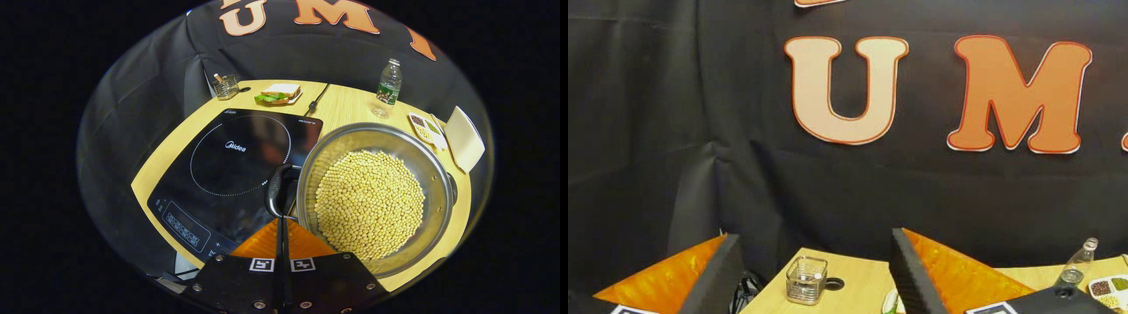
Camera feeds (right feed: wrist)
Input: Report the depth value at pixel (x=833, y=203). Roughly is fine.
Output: 968 millimeters
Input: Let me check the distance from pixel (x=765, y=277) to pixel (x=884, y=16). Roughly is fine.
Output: 1052 millimeters
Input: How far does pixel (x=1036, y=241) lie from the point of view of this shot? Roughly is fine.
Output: 783 millimeters
